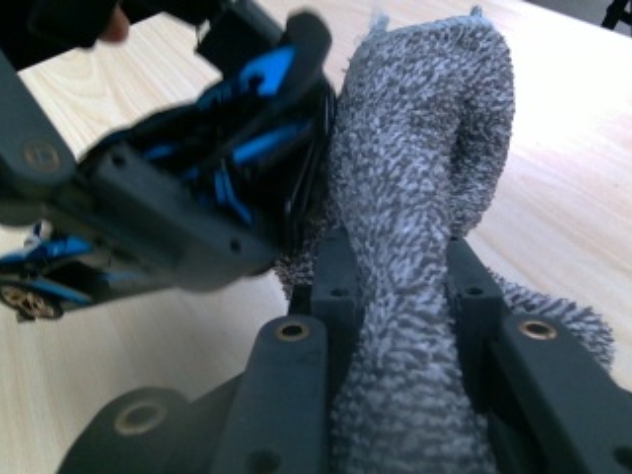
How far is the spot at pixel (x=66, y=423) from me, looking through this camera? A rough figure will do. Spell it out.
two hundred six millimetres
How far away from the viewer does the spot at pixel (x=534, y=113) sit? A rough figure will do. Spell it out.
two hundred seventy-seven millimetres
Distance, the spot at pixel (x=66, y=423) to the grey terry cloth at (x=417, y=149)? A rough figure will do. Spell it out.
two hundred eight millimetres
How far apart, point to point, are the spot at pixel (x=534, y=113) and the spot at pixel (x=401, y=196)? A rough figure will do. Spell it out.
two hundred forty-five millimetres
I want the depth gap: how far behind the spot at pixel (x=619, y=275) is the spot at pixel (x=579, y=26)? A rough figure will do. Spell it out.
one hundred thirty-three millimetres
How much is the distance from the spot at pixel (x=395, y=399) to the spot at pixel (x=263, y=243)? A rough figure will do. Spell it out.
forty-five millimetres
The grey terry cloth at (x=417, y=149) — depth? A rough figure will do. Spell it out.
eighty-seven millimetres
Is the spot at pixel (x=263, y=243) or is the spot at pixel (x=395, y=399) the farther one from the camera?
the spot at pixel (x=263, y=243)
